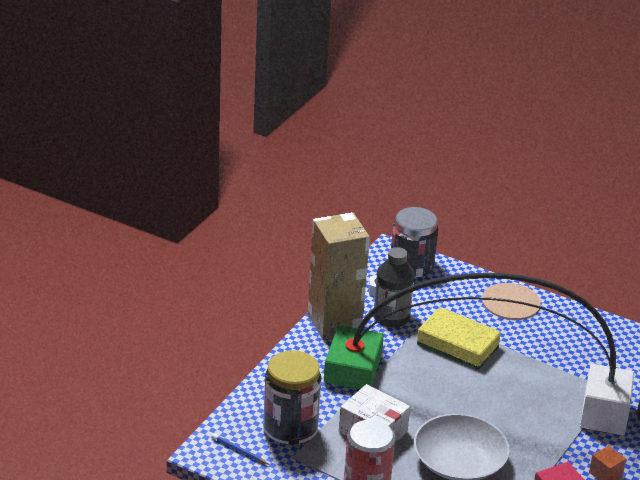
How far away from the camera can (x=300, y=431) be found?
7.654 feet

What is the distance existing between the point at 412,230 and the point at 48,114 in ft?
5.161

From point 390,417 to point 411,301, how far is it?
0.307 meters

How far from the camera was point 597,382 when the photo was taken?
7.886 ft

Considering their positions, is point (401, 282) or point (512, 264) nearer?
point (401, 282)

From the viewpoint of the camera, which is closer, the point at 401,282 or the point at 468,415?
the point at 468,415

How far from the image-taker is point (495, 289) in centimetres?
269.1

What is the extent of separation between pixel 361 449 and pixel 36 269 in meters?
1.841

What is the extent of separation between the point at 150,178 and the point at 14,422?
770mm

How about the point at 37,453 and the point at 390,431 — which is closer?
the point at 390,431

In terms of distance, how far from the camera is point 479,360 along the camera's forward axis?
2.504 m

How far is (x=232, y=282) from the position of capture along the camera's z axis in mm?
3845

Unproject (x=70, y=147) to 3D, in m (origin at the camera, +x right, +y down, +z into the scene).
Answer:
(-0.619, -0.229, 3.981)

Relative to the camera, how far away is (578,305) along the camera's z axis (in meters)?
2.673

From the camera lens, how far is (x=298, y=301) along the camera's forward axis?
3797 mm

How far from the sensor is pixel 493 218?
4129 mm

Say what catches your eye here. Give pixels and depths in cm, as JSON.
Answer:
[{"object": "coaster", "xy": [509, 308], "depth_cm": 264.9}, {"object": "box", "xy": [376, 410], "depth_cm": 234.7}]

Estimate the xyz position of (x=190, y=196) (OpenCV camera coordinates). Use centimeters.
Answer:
(-31.8, -10.7, 394.3)
